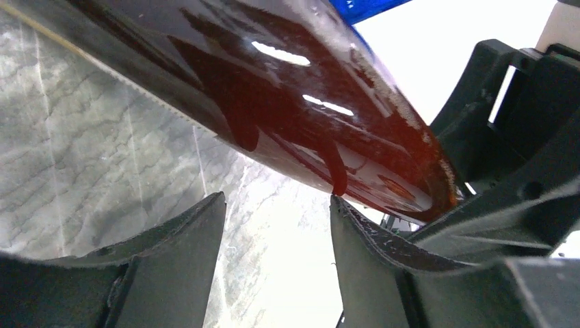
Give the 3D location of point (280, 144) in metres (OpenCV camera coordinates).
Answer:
(-0.003, -0.009, 0.122)

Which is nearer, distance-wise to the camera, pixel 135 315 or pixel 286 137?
pixel 135 315

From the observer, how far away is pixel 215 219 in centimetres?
12.9

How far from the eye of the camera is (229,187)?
0.659ft

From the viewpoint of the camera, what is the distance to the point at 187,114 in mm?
117

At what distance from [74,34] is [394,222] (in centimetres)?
43.8

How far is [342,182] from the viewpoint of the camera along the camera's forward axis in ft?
0.45

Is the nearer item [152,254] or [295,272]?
[152,254]

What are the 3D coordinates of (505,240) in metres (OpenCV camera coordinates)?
(0.113, 0.039, 0.153)

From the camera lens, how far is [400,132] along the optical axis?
0.409 ft

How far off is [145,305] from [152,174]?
0.10m

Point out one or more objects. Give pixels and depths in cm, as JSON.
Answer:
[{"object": "bottle", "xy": [273, 88], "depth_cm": 10.6}]

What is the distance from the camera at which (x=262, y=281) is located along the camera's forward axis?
0.712 ft

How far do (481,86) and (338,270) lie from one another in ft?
0.42

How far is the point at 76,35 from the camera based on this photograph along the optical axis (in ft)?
0.32

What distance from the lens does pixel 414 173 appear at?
0.14 m

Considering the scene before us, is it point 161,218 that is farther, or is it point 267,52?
point 161,218

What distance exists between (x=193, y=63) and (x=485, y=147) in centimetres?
18.3
